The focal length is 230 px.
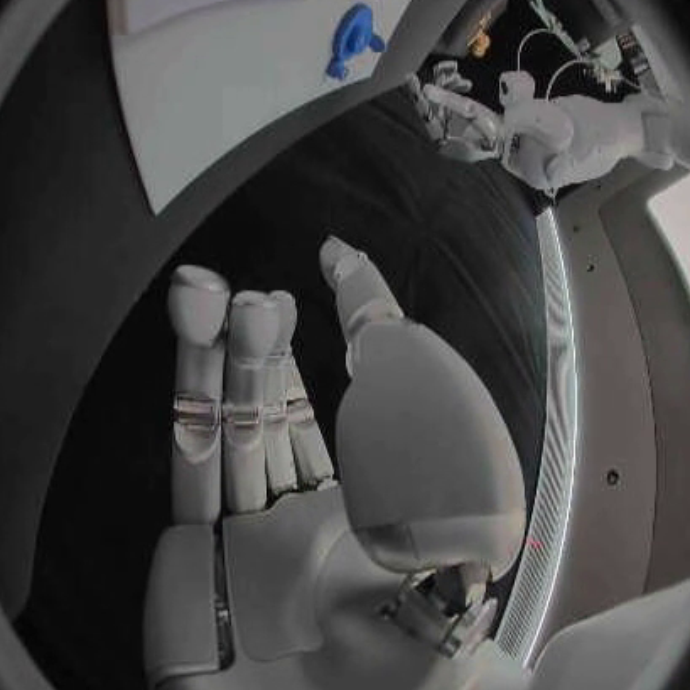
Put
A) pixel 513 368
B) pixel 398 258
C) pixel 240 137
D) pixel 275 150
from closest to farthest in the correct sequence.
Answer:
pixel 240 137
pixel 275 150
pixel 398 258
pixel 513 368

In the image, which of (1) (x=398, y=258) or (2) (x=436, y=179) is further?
(2) (x=436, y=179)

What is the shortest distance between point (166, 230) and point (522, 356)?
5.234ft

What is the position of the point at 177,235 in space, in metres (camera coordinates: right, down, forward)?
(-0.163, -0.088, 0.179)

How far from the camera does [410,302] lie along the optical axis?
0.837 metres

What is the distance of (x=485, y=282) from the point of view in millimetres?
1096

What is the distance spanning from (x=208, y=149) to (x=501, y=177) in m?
2.437

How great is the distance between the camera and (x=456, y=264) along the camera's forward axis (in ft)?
3.316

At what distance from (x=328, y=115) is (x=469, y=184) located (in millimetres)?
1426

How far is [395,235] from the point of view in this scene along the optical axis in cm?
87.7

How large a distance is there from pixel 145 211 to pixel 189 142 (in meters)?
0.054

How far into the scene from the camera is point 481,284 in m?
1.075

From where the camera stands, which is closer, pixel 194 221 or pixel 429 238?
pixel 194 221

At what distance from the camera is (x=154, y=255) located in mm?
160

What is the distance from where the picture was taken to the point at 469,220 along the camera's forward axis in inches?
45.80

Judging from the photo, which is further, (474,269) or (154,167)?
(474,269)

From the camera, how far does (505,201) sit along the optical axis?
152.1 cm

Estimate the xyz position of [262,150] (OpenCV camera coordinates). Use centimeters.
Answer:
(-9.7, -18.7, 22.6)

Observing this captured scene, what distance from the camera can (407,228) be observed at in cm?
91.5

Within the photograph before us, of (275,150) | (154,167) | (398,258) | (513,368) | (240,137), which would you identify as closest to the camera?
(154,167)

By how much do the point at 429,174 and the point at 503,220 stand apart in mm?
805

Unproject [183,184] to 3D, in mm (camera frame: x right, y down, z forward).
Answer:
(-129, -105, 139)

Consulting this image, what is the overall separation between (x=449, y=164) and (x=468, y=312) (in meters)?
0.848
